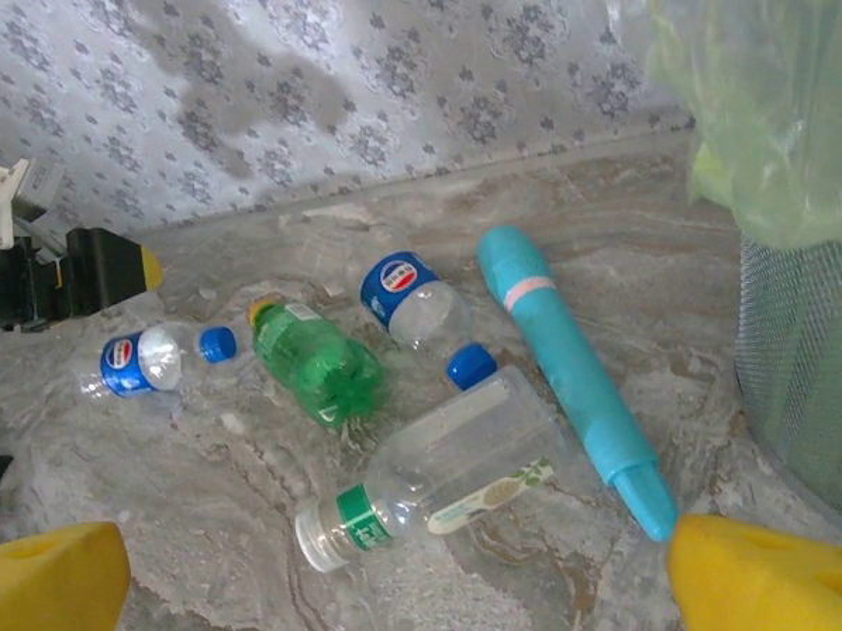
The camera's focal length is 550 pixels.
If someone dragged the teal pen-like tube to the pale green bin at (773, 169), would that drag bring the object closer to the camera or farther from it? closer
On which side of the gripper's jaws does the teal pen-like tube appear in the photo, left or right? right
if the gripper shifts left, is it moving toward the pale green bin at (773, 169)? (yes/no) no
